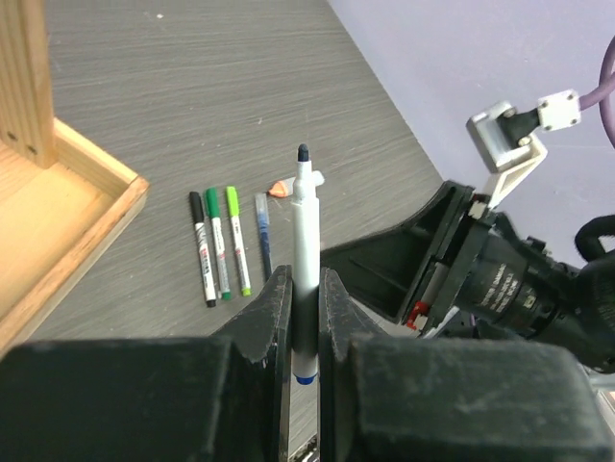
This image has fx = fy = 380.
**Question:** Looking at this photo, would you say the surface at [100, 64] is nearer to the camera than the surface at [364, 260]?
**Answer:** no

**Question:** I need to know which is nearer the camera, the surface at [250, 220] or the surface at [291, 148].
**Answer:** the surface at [250, 220]

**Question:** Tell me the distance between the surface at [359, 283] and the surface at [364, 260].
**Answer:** roughly 17 mm

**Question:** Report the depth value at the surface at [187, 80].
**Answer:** roughly 529 mm

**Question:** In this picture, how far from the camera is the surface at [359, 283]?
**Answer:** roughly 272 mm

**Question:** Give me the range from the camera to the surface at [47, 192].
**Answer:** roughly 378 mm

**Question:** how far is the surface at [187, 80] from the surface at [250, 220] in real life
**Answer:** roughly 224 mm

